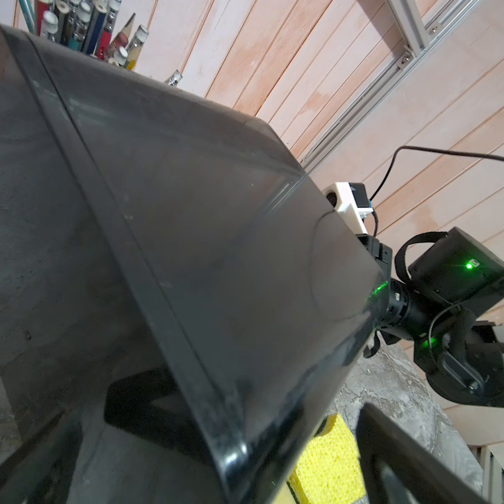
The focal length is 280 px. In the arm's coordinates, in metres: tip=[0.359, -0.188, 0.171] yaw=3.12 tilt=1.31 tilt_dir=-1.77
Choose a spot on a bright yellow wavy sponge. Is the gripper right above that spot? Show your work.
Bright yellow wavy sponge: at (326, 480)
Spot straight below the gripper: (217, 417)
Error right in the picture ≈ 0.219 m
Error up in the picture ≈ 0.021 m (measured in the arm's xy plane; from this camera angle, the point appears below the landing spot)
Picture right, in the arm's axes = (cos(yaw), sin(yaw)) = (cos(3.12), sin(3.12)) = (-1.000, 0.022)
Picture up, in the arm's axes = (-sin(yaw), cos(yaw)) = (-0.022, -1.000)
Move = error right × picture right + error up × picture up = 0.219 × (-1.000, 0.022) + 0.021 × (-0.022, -1.000) = (-0.219, -0.016) m
Target = tip + move = (0.359, -0.188) + (-0.219, -0.016) = (0.140, -0.204) m
Length of the move = √((-0.219)² + (-0.016)²) = 0.220 m
Lined up (within 0.02 m)? 0.220 ≥ 0.02, so no
